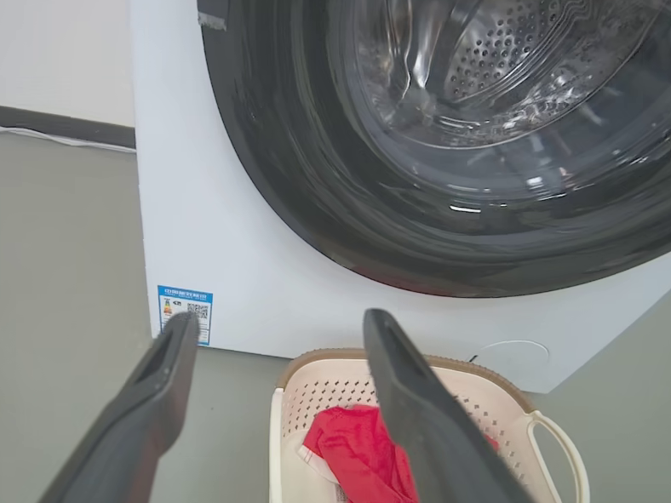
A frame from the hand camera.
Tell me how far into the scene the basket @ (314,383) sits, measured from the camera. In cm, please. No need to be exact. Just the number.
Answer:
47
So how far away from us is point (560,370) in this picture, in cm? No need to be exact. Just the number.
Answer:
63
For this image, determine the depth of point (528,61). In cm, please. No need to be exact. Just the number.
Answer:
37
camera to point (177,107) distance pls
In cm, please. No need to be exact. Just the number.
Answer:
34
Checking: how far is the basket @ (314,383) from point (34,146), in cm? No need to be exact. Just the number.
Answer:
84
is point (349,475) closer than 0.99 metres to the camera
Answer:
Yes.
